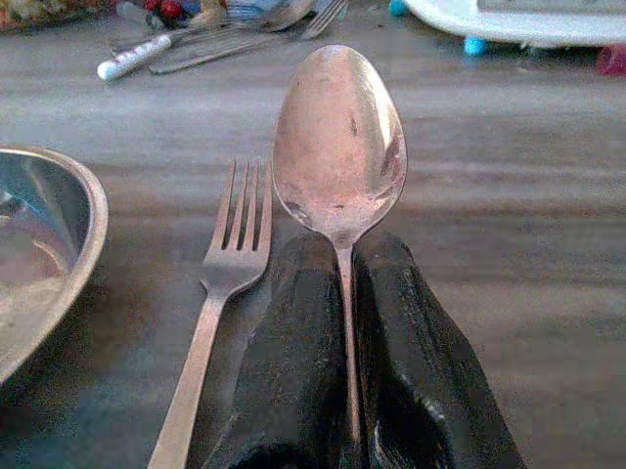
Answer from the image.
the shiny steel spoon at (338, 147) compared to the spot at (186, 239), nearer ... the shiny steel spoon at (338, 147)
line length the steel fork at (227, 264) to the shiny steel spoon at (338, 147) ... 53 millimeters
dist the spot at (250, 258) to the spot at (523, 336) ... 87 millimeters
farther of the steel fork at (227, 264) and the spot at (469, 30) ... the spot at (469, 30)
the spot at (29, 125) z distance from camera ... 226 millimeters
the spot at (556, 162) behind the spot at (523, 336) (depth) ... 68 millimeters
